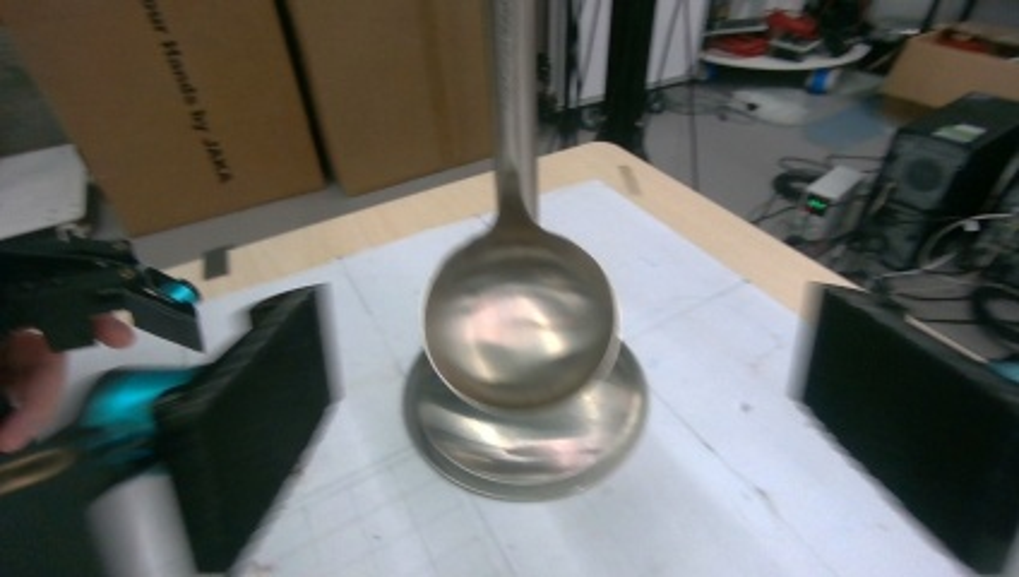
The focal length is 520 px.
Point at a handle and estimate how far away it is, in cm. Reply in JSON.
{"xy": [517, 126], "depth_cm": 22.6}
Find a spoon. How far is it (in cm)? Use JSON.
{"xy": [529, 280], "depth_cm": 18.6}
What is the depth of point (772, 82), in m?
2.43
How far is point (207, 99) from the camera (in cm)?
152.0
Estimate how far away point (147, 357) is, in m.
0.35
